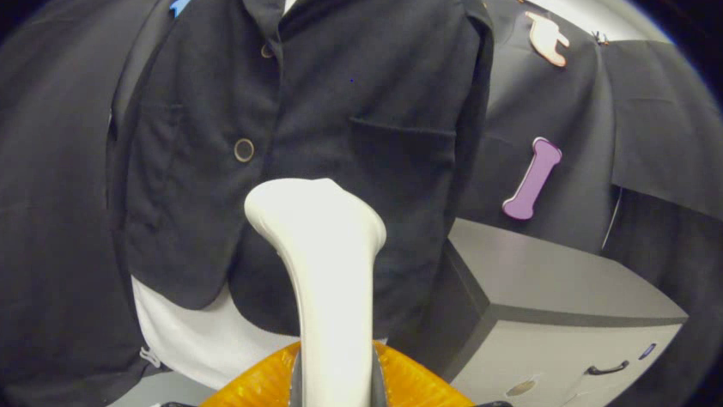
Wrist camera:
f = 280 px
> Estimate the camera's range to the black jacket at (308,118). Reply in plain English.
Maybe 0.232 meters.
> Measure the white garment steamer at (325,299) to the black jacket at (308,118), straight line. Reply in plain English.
0.178 meters
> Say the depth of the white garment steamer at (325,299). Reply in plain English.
Approximately 0.120 meters.
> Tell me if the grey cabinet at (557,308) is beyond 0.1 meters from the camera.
yes
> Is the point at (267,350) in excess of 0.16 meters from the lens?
yes
